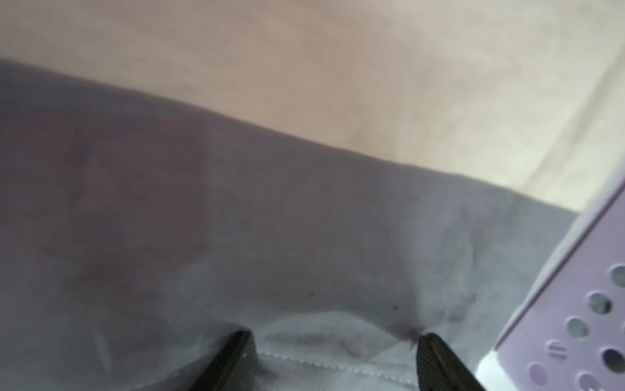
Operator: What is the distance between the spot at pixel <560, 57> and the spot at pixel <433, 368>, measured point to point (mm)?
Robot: 91 mm
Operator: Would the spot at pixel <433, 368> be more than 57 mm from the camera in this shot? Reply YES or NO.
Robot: YES
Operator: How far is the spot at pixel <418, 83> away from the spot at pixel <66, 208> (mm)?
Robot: 93 mm
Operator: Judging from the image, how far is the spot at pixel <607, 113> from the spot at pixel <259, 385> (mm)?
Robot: 148 mm
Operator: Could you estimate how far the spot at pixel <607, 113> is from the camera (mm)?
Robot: 87 mm
